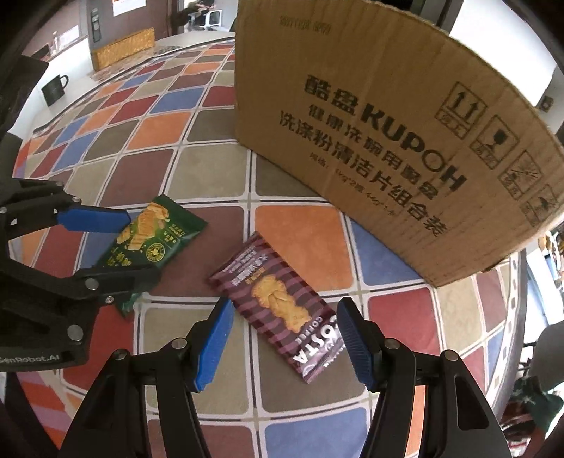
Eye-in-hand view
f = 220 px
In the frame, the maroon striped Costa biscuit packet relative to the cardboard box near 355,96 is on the left.
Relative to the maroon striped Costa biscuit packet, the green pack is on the left in the image.
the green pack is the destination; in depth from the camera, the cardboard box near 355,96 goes farther
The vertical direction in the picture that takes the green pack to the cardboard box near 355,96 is up.
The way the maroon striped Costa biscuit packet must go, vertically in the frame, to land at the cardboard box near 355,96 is up.
